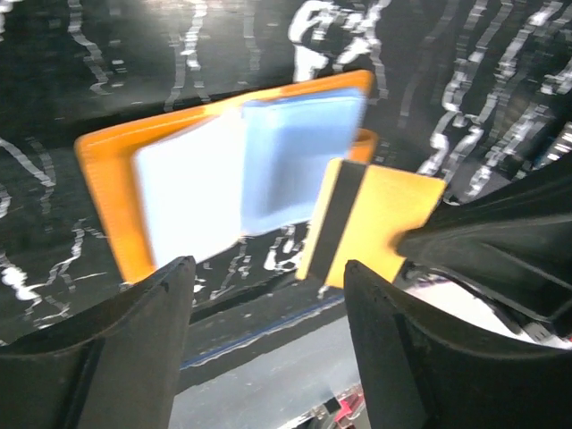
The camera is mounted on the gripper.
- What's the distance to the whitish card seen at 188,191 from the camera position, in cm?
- 19.1 centimeters
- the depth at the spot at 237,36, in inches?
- 6.6 inches
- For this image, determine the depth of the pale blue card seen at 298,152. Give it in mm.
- 218 millimeters
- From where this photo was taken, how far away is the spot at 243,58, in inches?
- 7.0 inches
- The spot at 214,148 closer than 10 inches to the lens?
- yes
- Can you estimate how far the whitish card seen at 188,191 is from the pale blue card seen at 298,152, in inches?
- 2.6 inches
